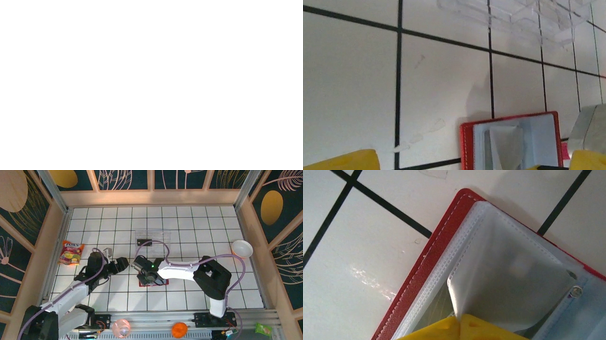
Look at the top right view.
Compute the distance along the gripper's forward axis from the finger tips to the card holder at (511, 136).
Options: 758 millimeters | 213 millimeters | 402 millimeters | 113 millimeters
Answer: 113 millimeters
quick check: the card holder at (511, 136) left or right of the tool tip
Options: right | left
Answer: right
